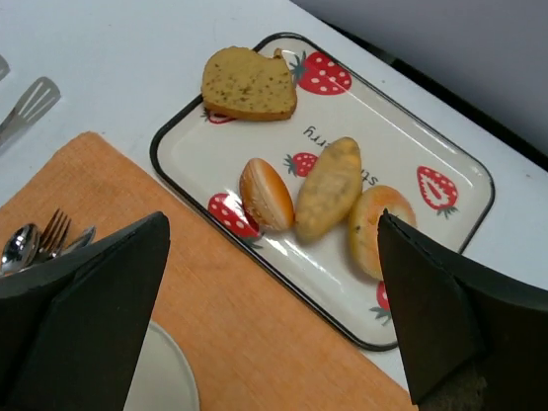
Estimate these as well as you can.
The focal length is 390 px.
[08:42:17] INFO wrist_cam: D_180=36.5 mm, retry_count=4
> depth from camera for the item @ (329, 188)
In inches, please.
16.2 inches
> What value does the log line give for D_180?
36.5 mm
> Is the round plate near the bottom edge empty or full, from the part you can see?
The visible part is empty
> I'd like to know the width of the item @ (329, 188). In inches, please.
2.3 inches
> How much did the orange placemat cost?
The photo doesn't show its price, so I can't tell.
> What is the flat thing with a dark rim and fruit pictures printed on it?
A tray
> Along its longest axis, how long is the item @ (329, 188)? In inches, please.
5.0 inches
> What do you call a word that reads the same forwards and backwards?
A word that reads the same in both directions is called a palindrome.
